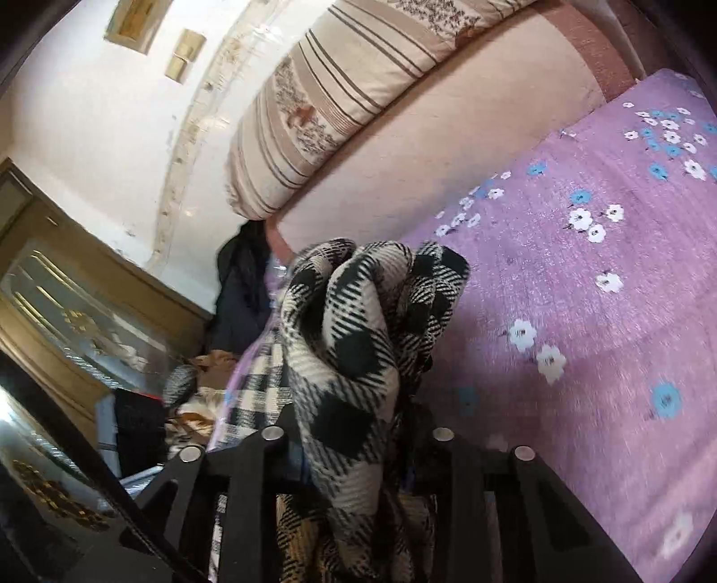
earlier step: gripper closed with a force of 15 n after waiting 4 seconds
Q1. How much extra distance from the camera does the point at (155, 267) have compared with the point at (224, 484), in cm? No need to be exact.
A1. 108 cm.

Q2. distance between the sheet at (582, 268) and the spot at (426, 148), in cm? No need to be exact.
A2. 30 cm.

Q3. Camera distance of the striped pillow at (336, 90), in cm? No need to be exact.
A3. 34 cm.

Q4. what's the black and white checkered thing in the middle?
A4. a piece of checkered cloth

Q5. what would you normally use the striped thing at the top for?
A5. resting your head or leaning on

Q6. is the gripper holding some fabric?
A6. yes, there's a bunched-up piece of cloth between its jaws.

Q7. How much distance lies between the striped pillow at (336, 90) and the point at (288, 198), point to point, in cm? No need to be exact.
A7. 23 cm.

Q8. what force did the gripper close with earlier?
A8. 15 n

